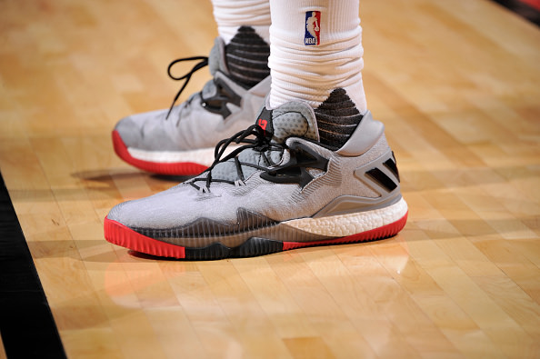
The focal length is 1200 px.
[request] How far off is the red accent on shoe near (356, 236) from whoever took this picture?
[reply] 1.30 meters
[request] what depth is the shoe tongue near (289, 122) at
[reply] 1.25 meters
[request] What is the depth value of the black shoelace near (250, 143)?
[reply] 1.30 meters
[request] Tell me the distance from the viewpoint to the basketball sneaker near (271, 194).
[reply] 1.26 meters
